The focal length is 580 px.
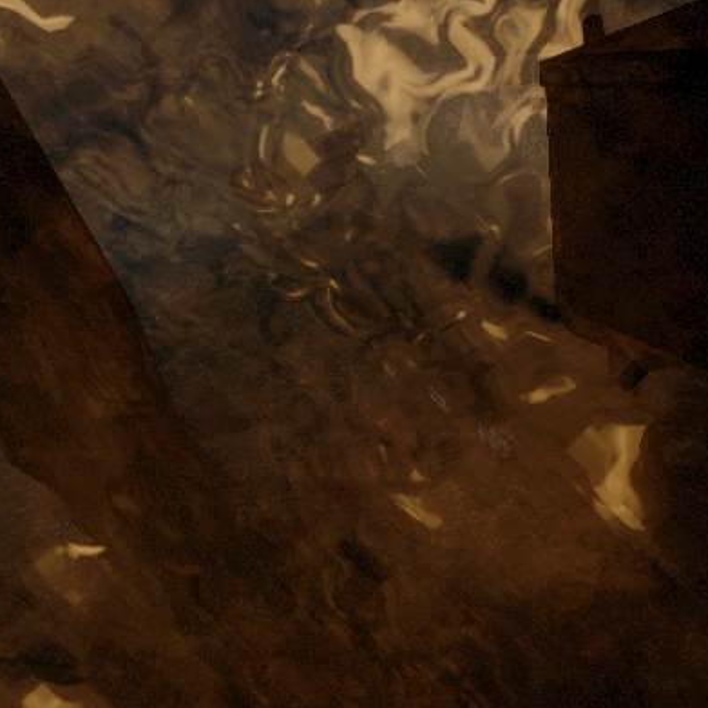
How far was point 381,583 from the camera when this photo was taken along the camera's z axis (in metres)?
2.07

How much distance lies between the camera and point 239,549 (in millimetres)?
2488

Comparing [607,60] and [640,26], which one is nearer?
[607,60]

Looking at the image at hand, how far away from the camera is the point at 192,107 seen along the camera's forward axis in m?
6.32

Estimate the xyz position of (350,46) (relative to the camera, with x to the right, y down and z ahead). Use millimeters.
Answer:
(-58, -3549, 7108)

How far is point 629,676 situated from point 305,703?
0.94 m

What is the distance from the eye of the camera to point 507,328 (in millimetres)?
3375

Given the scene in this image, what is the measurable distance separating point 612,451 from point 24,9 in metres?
6.21

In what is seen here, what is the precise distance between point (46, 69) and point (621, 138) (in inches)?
239

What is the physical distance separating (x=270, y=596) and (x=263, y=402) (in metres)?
1.44

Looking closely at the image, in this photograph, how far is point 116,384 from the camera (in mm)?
2031

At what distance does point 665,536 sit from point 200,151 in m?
5.92

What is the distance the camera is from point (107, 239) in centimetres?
662

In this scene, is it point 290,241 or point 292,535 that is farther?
point 290,241

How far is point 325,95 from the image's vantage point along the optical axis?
23.6 ft

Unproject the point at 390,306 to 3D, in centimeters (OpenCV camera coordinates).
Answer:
(22, -27, 359)

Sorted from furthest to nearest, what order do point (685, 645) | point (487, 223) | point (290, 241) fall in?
point (290, 241) → point (487, 223) → point (685, 645)

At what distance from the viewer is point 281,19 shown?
6.70 metres

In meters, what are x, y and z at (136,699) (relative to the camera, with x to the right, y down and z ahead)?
(-0.75, 1.19, 1.87)

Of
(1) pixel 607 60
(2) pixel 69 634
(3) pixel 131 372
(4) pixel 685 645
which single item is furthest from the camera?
(2) pixel 69 634

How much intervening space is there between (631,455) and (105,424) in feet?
6.46

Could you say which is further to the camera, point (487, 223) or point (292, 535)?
point (487, 223)

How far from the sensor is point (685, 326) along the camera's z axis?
1.45 metres
